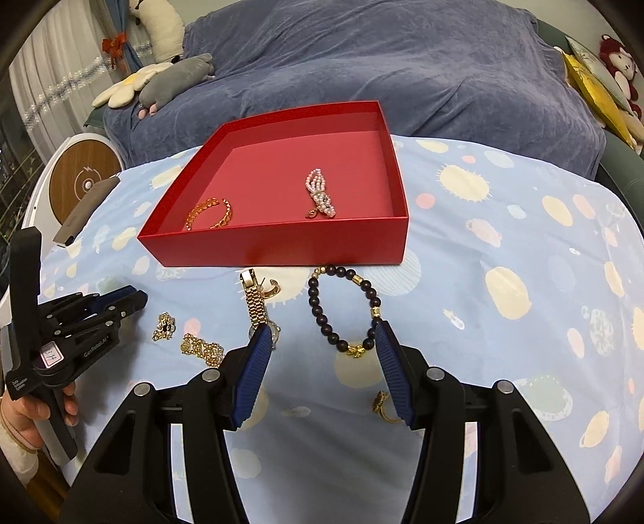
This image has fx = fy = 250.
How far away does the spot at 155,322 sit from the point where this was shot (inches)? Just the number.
7.4
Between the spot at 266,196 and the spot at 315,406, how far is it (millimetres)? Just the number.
215
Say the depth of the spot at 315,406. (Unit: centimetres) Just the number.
13.8
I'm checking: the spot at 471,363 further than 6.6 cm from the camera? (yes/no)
Yes
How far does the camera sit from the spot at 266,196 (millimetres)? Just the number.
265
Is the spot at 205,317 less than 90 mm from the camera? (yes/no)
No
